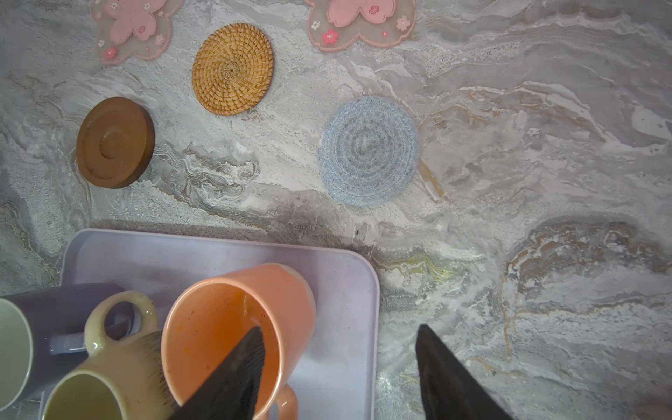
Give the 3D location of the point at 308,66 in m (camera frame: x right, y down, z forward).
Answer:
(-0.032, -0.149, 0.270)

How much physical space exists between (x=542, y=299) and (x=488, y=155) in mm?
128

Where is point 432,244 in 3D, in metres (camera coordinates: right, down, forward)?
(0.093, 0.034, 0.228)

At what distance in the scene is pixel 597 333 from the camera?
0.649 ft

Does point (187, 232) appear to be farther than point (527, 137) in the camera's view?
Yes

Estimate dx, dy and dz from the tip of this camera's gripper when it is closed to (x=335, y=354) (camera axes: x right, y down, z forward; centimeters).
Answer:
(-0.2, 8.5, 13.6)

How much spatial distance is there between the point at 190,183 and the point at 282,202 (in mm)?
120

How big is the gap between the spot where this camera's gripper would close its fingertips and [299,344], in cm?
9.9

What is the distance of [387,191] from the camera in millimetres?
237

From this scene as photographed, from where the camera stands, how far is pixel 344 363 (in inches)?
9.02

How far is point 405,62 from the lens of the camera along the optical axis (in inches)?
9.85

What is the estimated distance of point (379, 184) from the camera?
0.785 ft

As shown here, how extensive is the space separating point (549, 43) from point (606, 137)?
97mm

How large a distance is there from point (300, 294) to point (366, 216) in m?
0.097

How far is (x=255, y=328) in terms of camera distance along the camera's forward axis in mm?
93

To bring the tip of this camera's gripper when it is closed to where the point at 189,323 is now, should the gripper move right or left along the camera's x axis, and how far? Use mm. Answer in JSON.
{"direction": "left", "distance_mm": 112}

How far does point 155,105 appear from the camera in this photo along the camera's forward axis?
0.304 m

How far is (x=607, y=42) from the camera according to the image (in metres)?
0.218

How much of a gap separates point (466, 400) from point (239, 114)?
0.304m

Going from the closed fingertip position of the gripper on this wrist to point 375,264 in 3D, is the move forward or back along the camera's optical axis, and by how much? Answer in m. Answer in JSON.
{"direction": "forward", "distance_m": 0.141}

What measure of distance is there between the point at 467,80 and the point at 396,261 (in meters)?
0.183

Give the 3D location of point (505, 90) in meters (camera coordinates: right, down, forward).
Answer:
(0.165, -0.105, 0.230)

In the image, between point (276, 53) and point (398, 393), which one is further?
point (276, 53)

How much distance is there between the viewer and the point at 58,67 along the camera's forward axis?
0.342 meters
